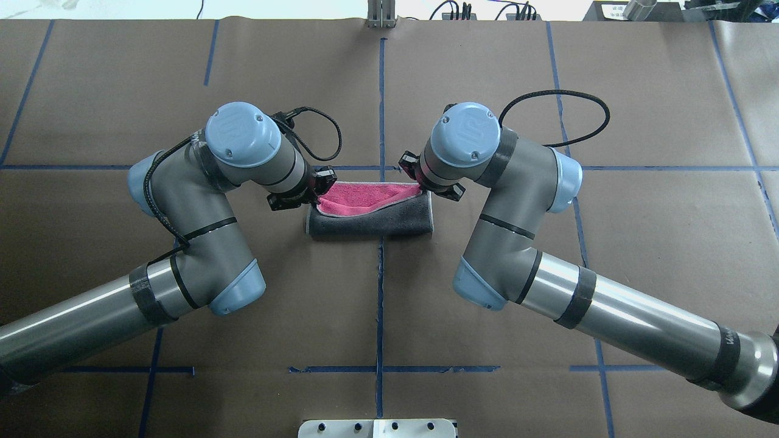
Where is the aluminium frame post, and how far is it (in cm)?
(381, 13), 99.2 cm
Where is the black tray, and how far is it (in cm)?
(606, 10), 110.2 cm
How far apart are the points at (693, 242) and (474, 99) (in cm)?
53.3
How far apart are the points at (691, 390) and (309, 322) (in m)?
0.688
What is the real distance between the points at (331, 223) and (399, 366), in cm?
29.1
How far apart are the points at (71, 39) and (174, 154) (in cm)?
78.9
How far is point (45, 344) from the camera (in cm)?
47.0
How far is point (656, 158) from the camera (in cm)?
90.8
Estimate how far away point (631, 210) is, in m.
0.864
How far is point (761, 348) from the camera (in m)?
0.474
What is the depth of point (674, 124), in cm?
93.9
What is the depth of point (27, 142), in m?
0.903
